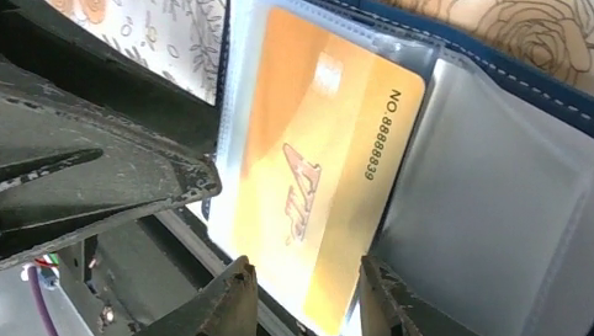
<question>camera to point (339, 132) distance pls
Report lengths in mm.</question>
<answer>about 143 mm</answer>
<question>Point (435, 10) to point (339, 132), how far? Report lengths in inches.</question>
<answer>about 1.5 in</answer>
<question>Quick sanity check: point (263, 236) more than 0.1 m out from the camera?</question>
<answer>yep</answer>
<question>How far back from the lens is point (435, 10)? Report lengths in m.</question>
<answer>about 0.131 m</answer>
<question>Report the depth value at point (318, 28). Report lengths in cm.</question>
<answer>about 14.3 cm</answer>
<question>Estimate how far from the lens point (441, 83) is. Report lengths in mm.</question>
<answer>about 124 mm</answer>
